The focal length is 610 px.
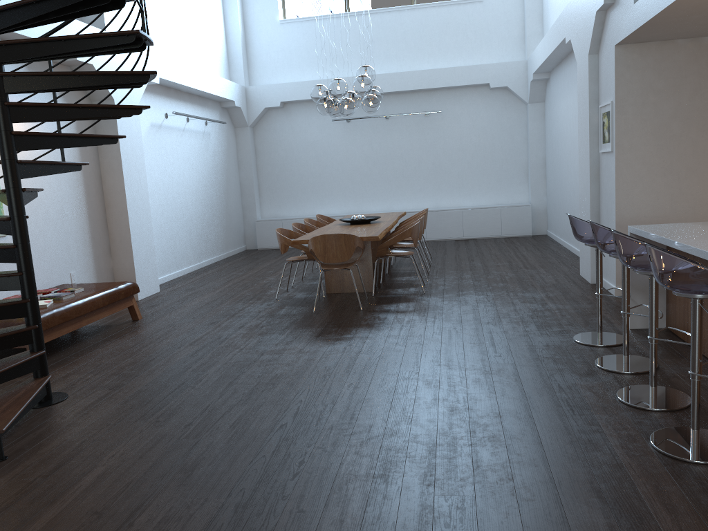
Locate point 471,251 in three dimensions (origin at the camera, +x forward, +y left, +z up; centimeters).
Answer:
(1044, -200, 24)

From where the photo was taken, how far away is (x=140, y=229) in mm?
8089

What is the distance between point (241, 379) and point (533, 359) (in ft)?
7.04

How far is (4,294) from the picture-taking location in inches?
237

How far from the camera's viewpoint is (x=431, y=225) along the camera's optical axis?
1224 centimetres

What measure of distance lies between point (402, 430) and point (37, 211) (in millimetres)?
5024

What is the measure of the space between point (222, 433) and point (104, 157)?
5356mm

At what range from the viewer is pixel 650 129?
607 cm

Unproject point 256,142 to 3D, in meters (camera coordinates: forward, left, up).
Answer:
(12.99, 2.06, 2.61)

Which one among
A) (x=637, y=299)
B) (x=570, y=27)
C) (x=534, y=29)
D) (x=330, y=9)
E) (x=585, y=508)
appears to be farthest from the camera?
(x=330, y=9)

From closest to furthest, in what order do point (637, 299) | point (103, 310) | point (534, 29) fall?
point (637, 299) < point (103, 310) < point (534, 29)

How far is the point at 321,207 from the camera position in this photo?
13.0 meters

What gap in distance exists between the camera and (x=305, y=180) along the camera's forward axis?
12963 mm

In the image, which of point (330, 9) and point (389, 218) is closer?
point (389, 218)

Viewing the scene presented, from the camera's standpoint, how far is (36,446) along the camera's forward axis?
3533 mm

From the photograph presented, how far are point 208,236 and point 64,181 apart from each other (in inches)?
163

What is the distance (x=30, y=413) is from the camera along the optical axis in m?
4.09

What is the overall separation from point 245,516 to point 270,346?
2707mm

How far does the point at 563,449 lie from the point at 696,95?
14.7 ft

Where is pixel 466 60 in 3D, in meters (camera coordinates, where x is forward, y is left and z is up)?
(12.10, -2.22, 4.04)

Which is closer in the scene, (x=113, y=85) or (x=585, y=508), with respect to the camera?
(x=585, y=508)

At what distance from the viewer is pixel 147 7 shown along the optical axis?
9.18m

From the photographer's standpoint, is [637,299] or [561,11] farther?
[561,11]
